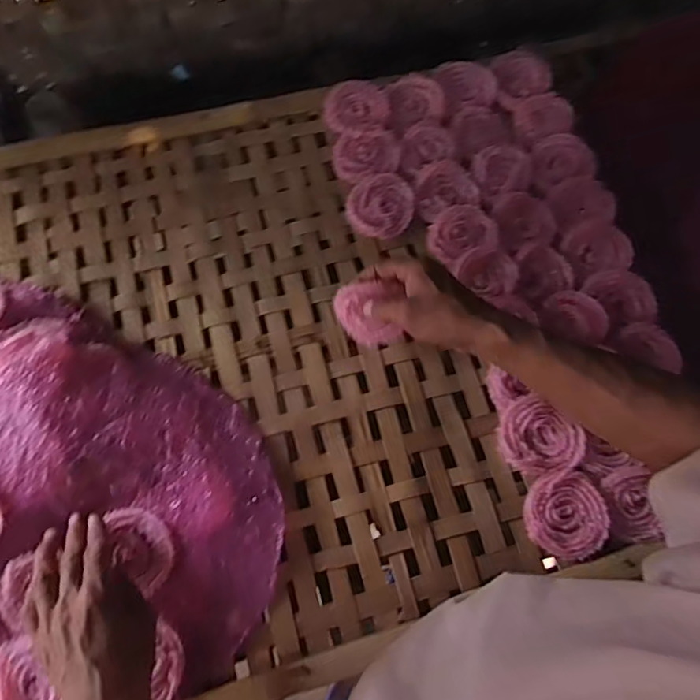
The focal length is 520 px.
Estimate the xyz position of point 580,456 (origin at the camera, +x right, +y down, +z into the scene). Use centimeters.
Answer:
(22.2, 10.3, 50.5)

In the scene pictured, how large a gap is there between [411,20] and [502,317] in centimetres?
55.9

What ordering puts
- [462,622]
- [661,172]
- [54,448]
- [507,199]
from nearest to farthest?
[462,622], [54,448], [507,199], [661,172]

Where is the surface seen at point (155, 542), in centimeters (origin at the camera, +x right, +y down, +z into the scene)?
(-17.4, 17.2, 46.8)

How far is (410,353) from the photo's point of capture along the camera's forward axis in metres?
0.547

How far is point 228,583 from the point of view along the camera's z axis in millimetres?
469

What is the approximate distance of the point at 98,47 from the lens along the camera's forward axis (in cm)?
68.3

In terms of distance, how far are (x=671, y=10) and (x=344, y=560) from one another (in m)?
1.033

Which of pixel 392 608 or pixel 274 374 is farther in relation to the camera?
pixel 274 374

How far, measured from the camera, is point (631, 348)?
54.0 cm

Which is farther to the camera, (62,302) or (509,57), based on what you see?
(509,57)

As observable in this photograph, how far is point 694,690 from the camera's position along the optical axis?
21.4 centimetres

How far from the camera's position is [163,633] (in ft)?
1.467

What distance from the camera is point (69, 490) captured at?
1.540 ft

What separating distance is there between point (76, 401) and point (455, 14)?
2.428 feet

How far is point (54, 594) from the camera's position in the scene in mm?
402

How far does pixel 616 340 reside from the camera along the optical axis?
1.771 feet

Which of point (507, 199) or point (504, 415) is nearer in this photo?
point (504, 415)

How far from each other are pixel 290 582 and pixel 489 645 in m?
0.190

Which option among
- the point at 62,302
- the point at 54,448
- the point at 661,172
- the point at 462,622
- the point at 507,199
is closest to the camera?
the point at 462,622

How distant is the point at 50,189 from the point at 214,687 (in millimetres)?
527

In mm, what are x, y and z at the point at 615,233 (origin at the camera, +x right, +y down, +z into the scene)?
(289, -127, 570)

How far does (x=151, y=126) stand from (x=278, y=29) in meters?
0.247
